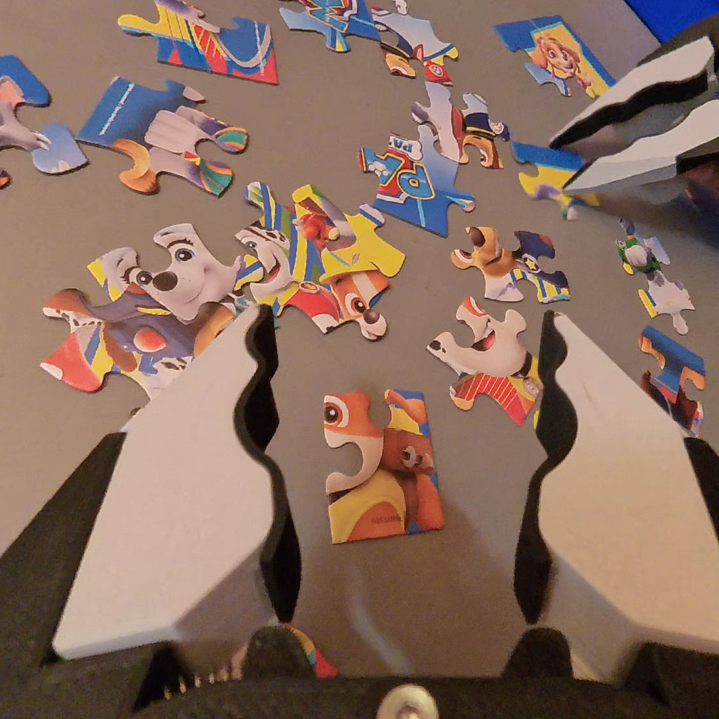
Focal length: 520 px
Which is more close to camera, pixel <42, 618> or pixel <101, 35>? Pixel <42, 618>.
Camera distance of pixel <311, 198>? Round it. Around 0.26 m.
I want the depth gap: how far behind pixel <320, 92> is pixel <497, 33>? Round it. Around 0.08 m.
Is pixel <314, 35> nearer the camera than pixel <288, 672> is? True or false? False.
